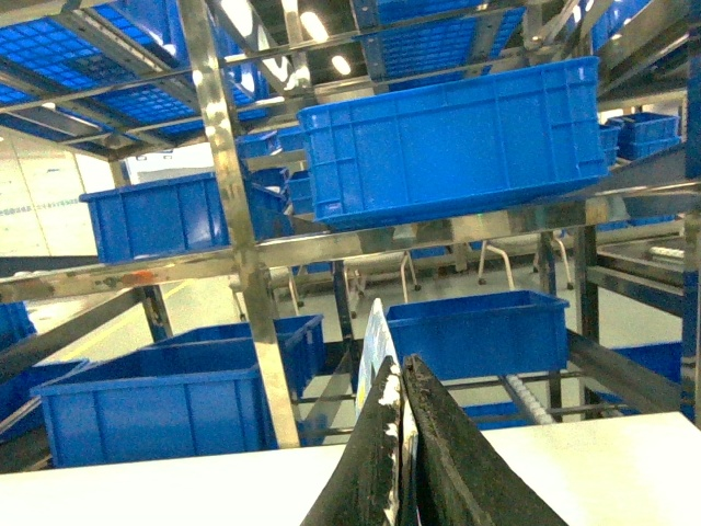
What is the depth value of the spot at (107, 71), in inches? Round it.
35 in

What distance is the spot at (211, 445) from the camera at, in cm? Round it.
82 cm

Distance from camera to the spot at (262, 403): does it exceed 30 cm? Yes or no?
yes

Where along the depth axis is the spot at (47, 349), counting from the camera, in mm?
1096 mm

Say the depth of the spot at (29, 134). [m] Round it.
1.05 m

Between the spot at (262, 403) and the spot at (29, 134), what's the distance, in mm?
876 mm

